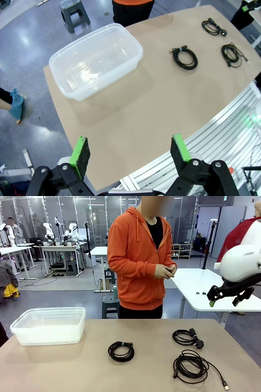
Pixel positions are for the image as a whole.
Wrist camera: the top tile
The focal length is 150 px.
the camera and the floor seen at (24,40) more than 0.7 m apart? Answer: yes
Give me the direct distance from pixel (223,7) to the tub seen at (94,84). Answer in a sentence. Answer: The vector from pixel (223,7) to the tub seen at (94,84) has a length of 3.2 m.
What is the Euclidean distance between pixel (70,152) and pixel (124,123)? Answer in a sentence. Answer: The segment joining pixel (70,152) and pixel (124,123) has a length of 1.1 m.
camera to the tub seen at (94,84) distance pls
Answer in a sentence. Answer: From the viewpoint of this photo, the tub seen at (94,84) is 0.5 m away.
